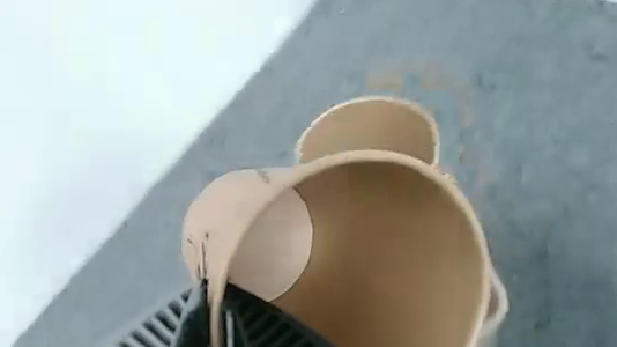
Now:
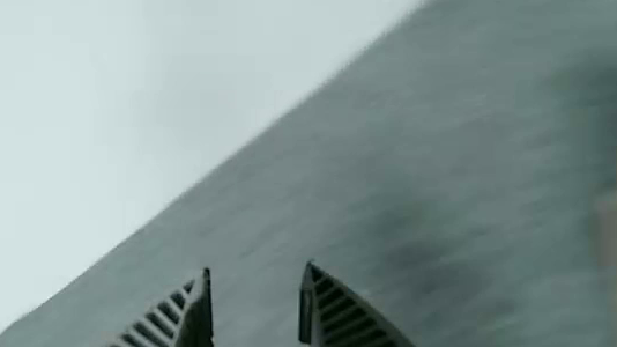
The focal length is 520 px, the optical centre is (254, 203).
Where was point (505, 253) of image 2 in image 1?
hidden
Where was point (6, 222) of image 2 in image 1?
out of view
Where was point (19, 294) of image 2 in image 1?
out of view
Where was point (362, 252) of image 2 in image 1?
out of view
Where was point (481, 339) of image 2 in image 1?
out of view
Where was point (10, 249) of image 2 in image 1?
out of view
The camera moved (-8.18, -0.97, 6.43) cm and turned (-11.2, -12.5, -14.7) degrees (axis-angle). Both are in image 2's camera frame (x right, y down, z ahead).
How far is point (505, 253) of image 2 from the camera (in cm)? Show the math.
Match in image 1: hidden, so can't triangulate
Depth ≈ 36.3 cm
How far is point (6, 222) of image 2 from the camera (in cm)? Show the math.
Match in image 1: out of view, so can't triangulate
Depth ≈ 40.1 cm
